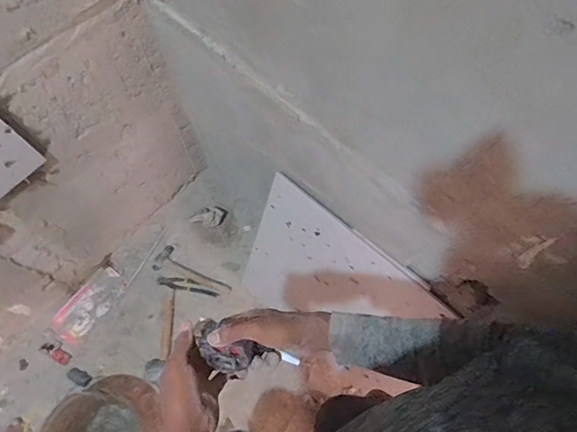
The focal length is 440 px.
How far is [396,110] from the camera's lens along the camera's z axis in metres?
0.600

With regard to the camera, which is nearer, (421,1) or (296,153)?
(421,1)

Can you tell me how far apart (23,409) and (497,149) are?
162.4cm

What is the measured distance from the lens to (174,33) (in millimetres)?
954

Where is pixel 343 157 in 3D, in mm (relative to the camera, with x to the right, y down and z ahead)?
(100, -108, 814)

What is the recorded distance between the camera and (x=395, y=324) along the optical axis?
530 mm

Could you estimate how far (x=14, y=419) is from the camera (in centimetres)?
141.0

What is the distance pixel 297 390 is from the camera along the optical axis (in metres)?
1.436

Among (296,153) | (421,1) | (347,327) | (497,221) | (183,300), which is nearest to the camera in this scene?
(421,1)

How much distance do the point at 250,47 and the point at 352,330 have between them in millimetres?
500

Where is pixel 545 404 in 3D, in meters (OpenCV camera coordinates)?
(0.144, 0.106, 0.248)

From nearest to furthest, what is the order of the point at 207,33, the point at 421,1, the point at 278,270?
the point at 421,1 < the point at 207,33 < the point at 278,270

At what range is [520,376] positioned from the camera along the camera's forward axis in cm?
28.0

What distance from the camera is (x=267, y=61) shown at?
0.748 metres

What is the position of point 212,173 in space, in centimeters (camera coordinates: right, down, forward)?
(-28.4, -16.1, 166.5)

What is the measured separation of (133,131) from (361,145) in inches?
29.47

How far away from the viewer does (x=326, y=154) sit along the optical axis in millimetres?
858

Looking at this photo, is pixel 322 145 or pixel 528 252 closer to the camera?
pixel 528 252

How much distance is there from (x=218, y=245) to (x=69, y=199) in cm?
55.3

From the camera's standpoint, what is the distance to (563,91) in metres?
0.408

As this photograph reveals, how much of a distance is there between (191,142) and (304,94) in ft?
2.644

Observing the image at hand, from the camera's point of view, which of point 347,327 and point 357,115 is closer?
point 347,327

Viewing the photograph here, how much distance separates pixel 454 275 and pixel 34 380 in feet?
4.548
